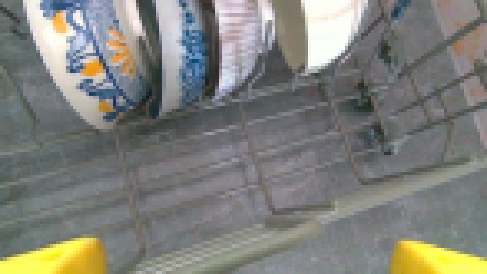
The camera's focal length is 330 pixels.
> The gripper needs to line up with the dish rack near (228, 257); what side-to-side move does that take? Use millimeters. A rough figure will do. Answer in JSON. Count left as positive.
{"left_mm": 6}
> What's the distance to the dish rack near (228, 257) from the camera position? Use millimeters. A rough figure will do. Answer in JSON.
{"result_mm": 96}
